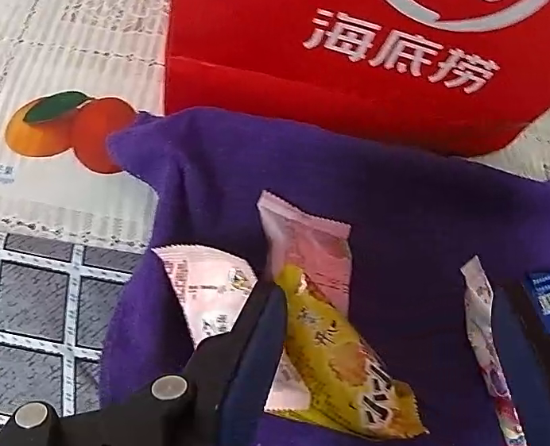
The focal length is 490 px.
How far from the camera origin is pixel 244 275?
0.186 meters

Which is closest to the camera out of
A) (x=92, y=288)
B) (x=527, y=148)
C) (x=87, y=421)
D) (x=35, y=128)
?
(x=87, y=421)

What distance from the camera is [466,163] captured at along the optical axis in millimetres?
267

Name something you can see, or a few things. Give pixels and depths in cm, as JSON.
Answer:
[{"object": "purple cloth", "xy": [397, 220], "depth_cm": 27.2}]

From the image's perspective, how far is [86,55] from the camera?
11.03 inches

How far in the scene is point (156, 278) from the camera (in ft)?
0.670

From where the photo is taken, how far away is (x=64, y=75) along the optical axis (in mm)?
271

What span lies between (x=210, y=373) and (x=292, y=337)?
0.373 feet

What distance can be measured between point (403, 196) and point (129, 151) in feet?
0.495

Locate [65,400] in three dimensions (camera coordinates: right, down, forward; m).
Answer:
(-0.101, 0.083, 0.203)

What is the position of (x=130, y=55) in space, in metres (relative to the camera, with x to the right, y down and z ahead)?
(-0.095, -0.101, 0.288)

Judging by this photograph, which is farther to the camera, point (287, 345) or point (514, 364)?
point (287, 345)

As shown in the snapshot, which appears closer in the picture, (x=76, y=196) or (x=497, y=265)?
(x=76, y=196)

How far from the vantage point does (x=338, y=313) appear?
20.3cm

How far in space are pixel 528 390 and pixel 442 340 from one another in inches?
7.06

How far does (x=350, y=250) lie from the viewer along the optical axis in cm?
26.3

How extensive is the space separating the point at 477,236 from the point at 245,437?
0.234m

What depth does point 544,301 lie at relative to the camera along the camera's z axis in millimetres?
264
